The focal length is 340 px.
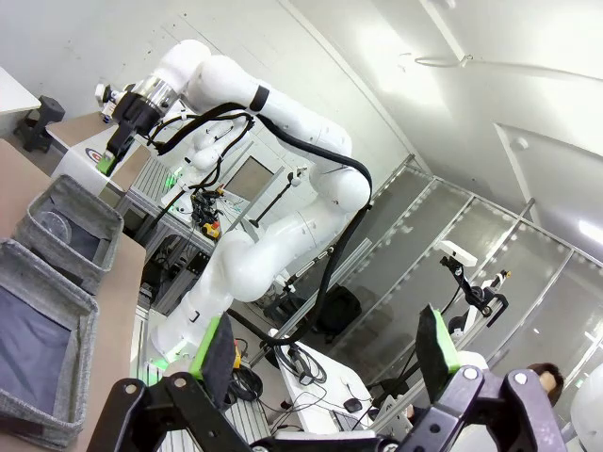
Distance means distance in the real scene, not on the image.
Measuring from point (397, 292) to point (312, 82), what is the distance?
2.319m

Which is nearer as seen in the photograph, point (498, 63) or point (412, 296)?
point (498, 63)

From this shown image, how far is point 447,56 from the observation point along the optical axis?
2.100 m

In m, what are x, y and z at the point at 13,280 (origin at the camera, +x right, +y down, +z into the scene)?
(-0.508, 0.083, 0.434)

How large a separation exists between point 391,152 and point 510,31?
8.502 ft

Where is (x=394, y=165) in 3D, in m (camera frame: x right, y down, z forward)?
(1.099, -0.832, 4.101)

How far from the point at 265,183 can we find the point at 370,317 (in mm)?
1651

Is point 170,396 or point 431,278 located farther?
point 431,278

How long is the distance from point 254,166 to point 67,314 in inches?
92.74

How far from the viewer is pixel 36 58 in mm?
2308

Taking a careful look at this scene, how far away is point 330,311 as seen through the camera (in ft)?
10.356

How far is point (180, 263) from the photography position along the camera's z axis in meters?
2.612

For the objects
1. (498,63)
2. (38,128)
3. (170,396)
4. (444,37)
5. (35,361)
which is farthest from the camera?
(38,128)

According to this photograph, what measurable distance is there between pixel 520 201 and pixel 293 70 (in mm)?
2590

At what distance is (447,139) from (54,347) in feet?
11.136

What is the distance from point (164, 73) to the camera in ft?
1.985

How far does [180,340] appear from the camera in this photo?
32.97 inches

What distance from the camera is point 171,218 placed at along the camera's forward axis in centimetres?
182.1

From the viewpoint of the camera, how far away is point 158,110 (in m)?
0.608

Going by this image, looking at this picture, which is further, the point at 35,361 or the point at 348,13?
the point at 348,13

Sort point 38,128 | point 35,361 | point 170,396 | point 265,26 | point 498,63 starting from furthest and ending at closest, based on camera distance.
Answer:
1. point 265,26
2. point 38,128
3. point 498,63
4. point 35,361
5. point 170,396

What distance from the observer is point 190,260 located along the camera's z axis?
1.956m

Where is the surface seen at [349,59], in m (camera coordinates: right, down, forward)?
(0.462, -1.838, 3.314)
